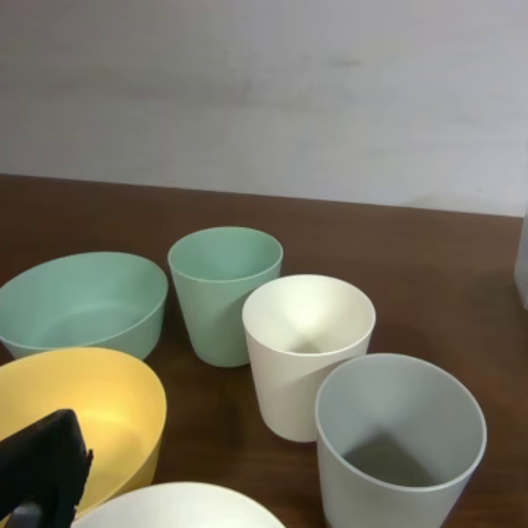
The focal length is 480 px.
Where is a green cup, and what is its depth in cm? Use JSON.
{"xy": [223, 258], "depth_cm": 37.1}
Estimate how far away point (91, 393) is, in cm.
29.6
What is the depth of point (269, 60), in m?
0.552
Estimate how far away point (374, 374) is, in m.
0.248
